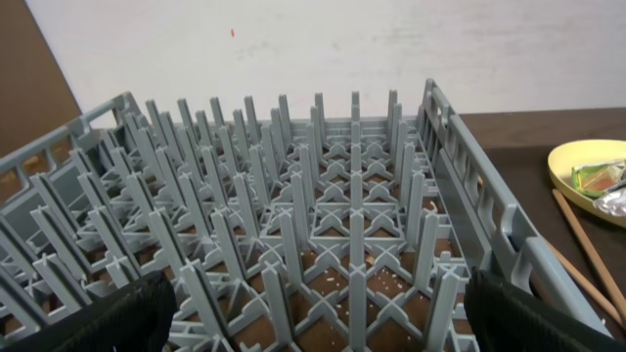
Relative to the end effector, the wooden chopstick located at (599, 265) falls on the right.
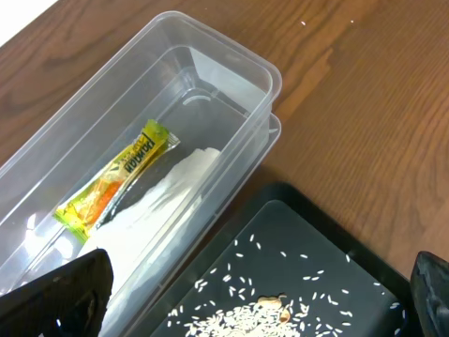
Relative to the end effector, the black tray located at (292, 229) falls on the right.
